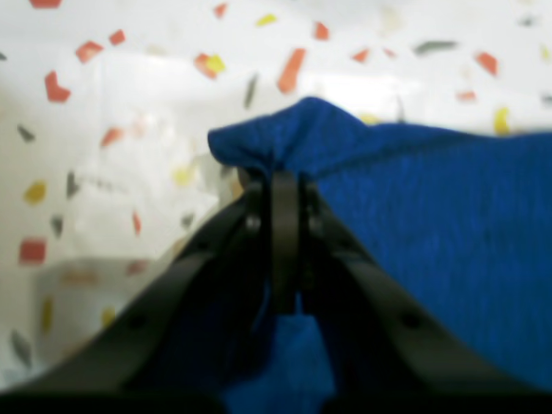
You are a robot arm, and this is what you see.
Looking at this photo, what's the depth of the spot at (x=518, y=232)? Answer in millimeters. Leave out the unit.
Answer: 134
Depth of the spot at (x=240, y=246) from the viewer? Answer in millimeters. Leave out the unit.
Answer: 88
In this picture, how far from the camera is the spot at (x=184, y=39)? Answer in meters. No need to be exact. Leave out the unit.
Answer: 0.13
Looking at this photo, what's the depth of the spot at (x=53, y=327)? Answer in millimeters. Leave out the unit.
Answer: 126
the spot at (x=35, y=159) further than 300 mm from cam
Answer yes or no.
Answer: No.
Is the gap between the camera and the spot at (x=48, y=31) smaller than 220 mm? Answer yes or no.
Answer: Yes.
